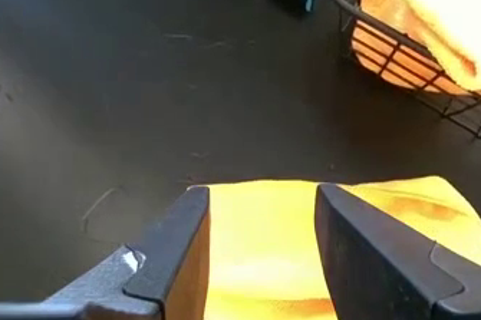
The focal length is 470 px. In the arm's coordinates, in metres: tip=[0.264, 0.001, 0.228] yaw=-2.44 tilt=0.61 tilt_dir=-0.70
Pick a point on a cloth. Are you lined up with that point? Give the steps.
Cloth: pixel (269, 314)
Spot straight below the gripper: (283, 233)
Error right in the image ≈ -0.010 m
Error up in the image ≈ -0.053 m
Image right, in the arm's axes = (cos(yaw), sin(yaw)) = (cos(-2.44), sin(-2.44)) = (-0.764, -0.645)
Image up, in the arm's axes = (-sin(yaw), cos(yaw)) = (0.645, -0.764)
Move = error right × image right + error up × image up = -0.010 × (-0.764, -0.645) + (-0.053) × (0.645, -0.764) = (-0.027, 0.047) m
New position = tip + move = (0.264, 0.001) + (-0.027, 0.047) = (0.237, 0.048) m
Distance to move = √((-0.027)² + 0.047²) = 0.054 m
Lined up (within 0.02 m)? 0.054 ≥ 0.02, so no
